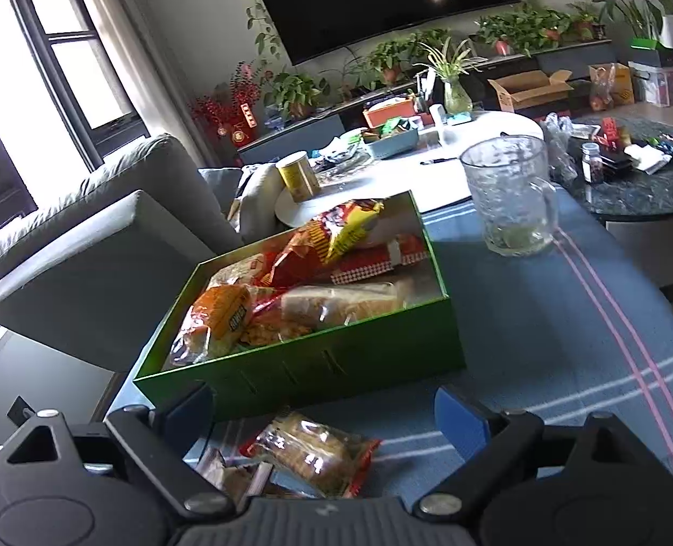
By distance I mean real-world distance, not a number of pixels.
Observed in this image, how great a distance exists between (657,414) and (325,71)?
2.614 meters

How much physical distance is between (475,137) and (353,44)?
5.665 feet

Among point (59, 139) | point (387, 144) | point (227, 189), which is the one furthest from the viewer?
point (59, 139)

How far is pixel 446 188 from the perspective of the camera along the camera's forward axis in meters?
0.785

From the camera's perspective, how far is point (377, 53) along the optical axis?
7.101 feet

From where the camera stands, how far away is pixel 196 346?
31.2 cm

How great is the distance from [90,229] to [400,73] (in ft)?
7.030

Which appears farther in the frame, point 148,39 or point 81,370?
point 148,39

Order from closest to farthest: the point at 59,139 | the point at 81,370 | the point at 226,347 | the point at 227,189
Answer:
1. the point at 226,347
2. the point at 227,189
3. the point at 81,370
4. the point at 59,139

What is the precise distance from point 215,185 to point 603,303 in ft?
2.781

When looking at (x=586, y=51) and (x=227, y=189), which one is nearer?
(x=227, y=189)

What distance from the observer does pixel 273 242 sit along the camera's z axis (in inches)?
18.22

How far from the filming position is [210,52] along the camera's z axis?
2.253 meters

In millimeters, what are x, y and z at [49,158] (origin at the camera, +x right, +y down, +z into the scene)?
(-1332, -557, 1456)

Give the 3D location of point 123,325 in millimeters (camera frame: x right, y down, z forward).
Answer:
(-468, 113, 784)

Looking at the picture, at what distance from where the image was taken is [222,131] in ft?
7.755

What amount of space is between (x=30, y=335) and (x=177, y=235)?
50.3 centimetres

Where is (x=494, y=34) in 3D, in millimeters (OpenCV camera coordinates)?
(1003, -1519, 2060)

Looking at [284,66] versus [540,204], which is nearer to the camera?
[540,204]

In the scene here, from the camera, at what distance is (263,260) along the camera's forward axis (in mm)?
431

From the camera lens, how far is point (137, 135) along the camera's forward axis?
212.7 cm

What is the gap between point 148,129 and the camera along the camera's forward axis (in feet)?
7.084

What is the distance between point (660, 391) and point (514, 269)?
0.610 ft
